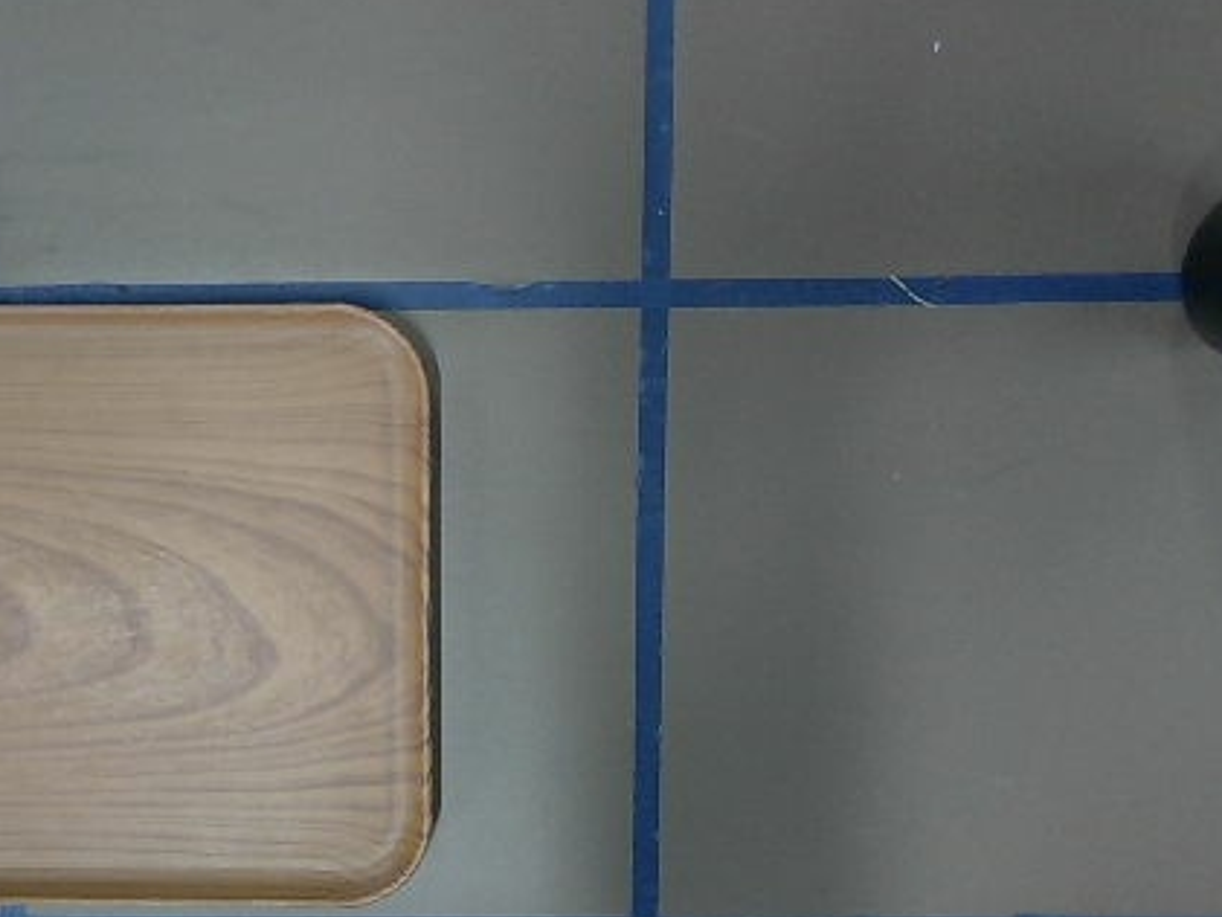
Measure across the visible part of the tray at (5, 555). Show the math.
True size ≈ 22.4 cm
Edges: (5, 310), (7, 896)
Size in the image = √((7 - 5)² + (896 - 310)²) = 586 px
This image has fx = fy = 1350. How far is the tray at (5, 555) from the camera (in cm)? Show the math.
Distance = focal length × true size / size in the image = 1350 × 22.4 / 586 = 51.6 cm
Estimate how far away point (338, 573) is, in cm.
49.9
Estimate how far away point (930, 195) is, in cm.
47.7
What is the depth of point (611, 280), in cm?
48.3
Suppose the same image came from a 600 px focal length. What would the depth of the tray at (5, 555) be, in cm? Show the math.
Distance = focal length × true size / size in the image = 600 × 22.4 / 586 = 22.9 cm
